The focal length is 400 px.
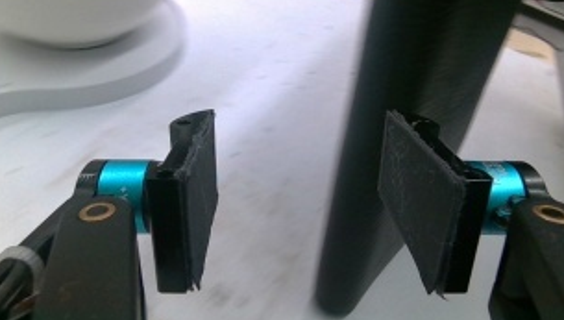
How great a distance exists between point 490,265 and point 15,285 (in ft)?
0.71

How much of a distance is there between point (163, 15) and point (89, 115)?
112 mm

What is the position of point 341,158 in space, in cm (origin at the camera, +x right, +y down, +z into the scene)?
(1.9, -0.1, 13.3)

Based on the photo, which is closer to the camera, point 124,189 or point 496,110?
point 124,189

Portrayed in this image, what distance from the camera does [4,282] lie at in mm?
64

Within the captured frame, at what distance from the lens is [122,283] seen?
0.06 meters

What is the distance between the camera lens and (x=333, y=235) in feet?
0.51

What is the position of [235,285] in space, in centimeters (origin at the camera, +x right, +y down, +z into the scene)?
(-2.0, 5.5, 17.7)

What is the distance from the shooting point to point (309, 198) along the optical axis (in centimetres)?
22.0

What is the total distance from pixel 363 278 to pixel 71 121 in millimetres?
177

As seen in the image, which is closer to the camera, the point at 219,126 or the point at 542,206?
the point at 542,206

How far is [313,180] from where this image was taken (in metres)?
0.23

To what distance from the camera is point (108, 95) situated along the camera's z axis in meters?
0.24

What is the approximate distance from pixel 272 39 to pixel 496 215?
277mm

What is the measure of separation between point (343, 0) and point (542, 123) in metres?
0.22

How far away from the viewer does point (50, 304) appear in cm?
5.2

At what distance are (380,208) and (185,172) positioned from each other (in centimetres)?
7.7

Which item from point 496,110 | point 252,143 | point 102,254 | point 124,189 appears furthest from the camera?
point 496,110

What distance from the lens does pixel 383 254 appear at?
178mm

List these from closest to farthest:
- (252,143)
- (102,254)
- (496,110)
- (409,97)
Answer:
(102,254), (409,97), (252,143), (496,110)

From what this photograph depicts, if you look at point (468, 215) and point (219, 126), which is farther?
point (219, 126)

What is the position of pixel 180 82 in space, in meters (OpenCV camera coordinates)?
(-0.069, -0.053, 0.268)

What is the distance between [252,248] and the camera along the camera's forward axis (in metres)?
0.19
